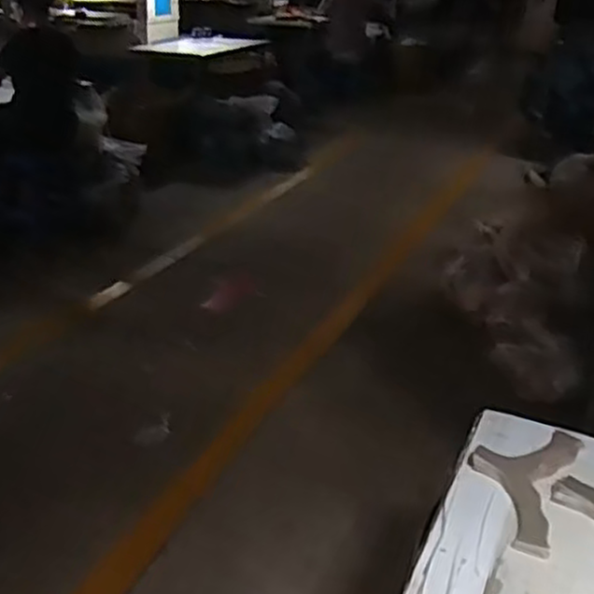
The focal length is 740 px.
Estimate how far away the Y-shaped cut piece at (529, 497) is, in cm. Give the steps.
Edges: (547, 442), (547, 557)
Real span ~ 15.6 cm
Span in the image = 557 - 442 = 115 px
Depth = focal length * real span / span in the image = 740 * 15.6 / 115 = 100.4 cm
